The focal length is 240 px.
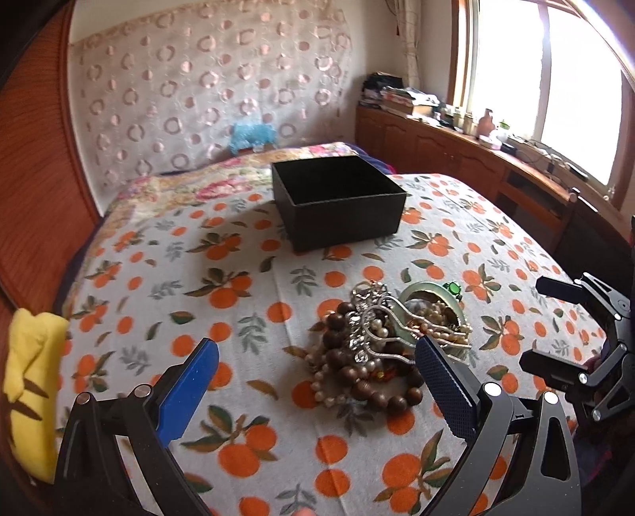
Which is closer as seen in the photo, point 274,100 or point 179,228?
point 179,228

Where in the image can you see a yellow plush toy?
(28, 381)

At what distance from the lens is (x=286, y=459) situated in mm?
118

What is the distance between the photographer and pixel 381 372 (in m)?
0.160

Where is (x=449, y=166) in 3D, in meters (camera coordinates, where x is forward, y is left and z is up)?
(1.293, -0.840, 0.661)

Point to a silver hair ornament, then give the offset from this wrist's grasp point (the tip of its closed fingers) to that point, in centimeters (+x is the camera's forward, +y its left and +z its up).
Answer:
(367, 318), offset (3.6, -3.6, 0.1)

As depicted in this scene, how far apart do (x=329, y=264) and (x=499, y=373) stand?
196 millimetres

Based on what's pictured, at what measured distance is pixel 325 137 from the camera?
1.998 metres

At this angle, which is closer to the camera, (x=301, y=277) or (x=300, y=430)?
(x=300, y=430)

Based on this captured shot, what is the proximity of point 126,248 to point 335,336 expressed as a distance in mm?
300

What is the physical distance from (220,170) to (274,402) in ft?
4.201

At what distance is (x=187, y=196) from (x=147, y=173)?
1100 millimetres

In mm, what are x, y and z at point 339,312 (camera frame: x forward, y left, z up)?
(175, -16, -31)

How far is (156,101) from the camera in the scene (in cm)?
121.6

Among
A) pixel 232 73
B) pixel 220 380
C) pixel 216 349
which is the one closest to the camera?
pixel 216 349

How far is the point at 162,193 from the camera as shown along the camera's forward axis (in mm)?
1008

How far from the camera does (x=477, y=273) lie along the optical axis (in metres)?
0.240

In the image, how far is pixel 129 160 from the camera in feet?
4.599

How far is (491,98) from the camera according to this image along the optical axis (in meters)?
1.160
